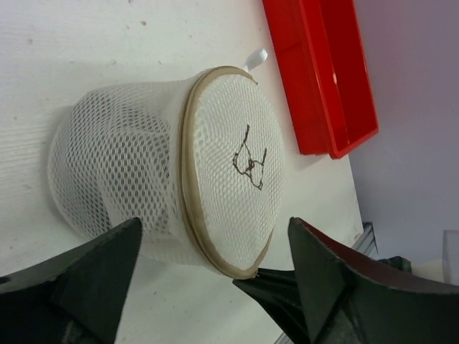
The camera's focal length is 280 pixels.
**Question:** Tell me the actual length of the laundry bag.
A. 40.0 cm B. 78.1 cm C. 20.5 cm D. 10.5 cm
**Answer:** C

